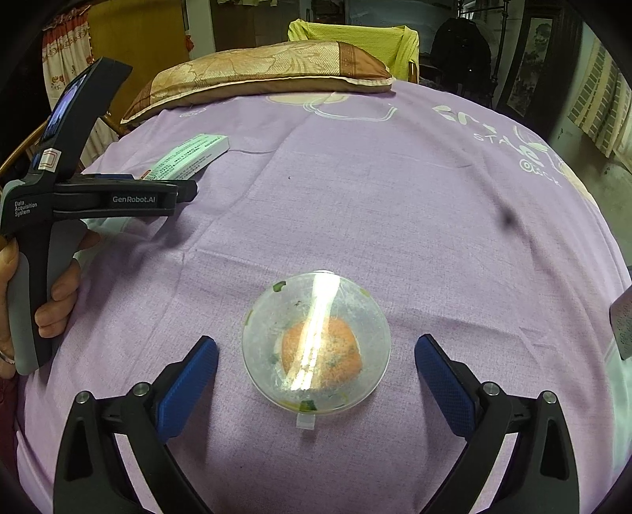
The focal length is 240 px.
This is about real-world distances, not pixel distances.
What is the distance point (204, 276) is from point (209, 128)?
0.832 feet

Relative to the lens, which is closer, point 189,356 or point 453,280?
point 189,356

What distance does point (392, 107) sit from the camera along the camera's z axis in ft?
1.012

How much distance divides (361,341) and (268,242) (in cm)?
8.7

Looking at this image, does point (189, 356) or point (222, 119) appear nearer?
point (189, 356)

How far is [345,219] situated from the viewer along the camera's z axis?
6.23 inches

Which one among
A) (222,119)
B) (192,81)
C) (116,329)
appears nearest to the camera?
(116,329)

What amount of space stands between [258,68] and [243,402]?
50.3 centimetres

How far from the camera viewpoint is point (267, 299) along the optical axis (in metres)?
0.099

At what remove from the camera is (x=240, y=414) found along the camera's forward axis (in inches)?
3.62

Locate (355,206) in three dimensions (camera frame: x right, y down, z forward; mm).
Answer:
(27, -45, 166)

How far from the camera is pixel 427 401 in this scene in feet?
0.306

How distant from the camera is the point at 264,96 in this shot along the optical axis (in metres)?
0.349

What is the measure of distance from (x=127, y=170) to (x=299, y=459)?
0.354 meters

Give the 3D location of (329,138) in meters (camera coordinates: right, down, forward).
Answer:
(0.012, -0.139, 0.230)

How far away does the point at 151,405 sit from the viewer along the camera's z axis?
56mm

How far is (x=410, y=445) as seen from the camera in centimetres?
8.2
